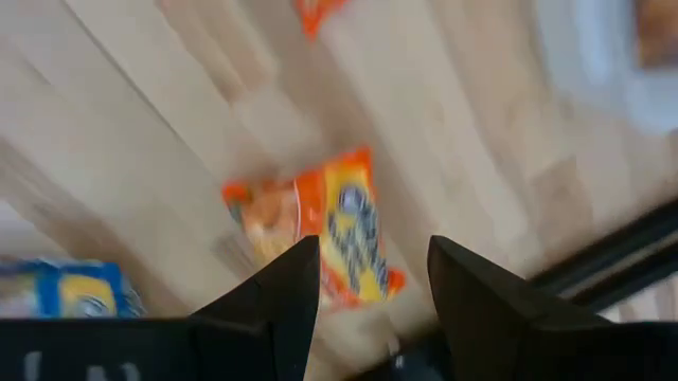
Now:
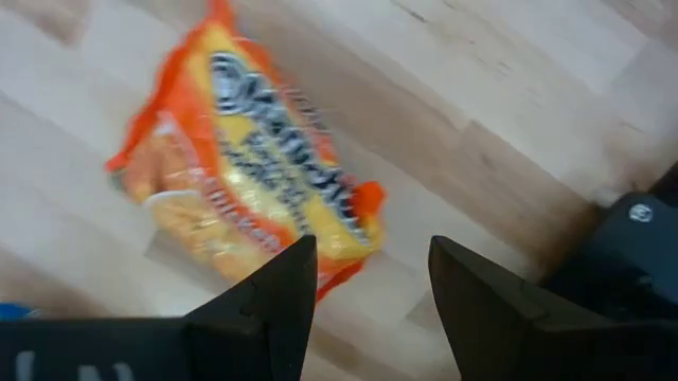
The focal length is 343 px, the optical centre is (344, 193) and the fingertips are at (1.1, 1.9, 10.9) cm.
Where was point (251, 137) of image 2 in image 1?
[350, 229]
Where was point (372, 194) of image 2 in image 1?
[398, 279]
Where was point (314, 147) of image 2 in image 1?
[378, 245]
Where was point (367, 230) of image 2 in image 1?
[388, 295]
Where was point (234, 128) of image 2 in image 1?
[342, 220]
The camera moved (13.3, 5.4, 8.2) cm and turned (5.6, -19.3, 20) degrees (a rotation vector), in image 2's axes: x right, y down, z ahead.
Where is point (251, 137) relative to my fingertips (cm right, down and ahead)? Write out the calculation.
Match in image 1: (350, 229)
Lens distortion: small
With the camera's turn undone = (350, 229) rotated by (-5.6, 19.3, -20) degrees = (489, 241)
Shift in x = 489 - 251 = 238 px
Pixels from centre = 489 - 344 = 145 px
Depth = (focal length * move right - pixels from centre * move ahead) / shift = (343 * 13.3 - 145 * 8.2) / 238 = (4561.9 - 1189) / 238 = 3372.9 / 238 = 14.2 cm
Right of the camera = (x - centre x) * depth / focal length = (251 - 344) * 14.2 / 343 = -3.9 cm
Down from the camera = (y - centre y) * depth / focal length = (137 - 193) * 14.2 / 343 = -2.3 cm
From the fingertips = (right, down, depth) - fingertips = (-3.9, -2.3, 14.2) - (1.1, 1.9, 10.9) = (-5.0, -4.2, 3.3) cm
Is that point where the fingertips would close? no
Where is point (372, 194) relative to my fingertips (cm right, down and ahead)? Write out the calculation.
Match in image 1: (398, 279)
Lens distortion: small
With the camera's turn undone = (398, 279) rotated by (-5.6, 19.3, -20) degrees = (569, 280)
Shift in x = 569 - 372 = 197 px
Pixels from centre = 569 - 344 = 225 px
Depth = (focal length * move right - pixels from centre * move ahead) / shift = (343 * 13.3 - 225 * 8.2) / 197 = (4561.9 - 1845) / 197 = 2716.9 / 197 = 13.8 cm
Right of the camera = (x - centre x) * depth / focal length = (372 - 344) * 13.8 / 343 = 1.1 cm
Down from the camera = (y - centre y) * depth / focal length = (194 - 193) * 13.8 / 343 = 0.0 cm
From the fingertips = (right, down, depth) - fingertips = (1.1, 0.0, 13.8) - (1.1, 1.9, 10.9) = (0.0, -1.9, 2.9) cm
Is that point where the fingertips would close? no
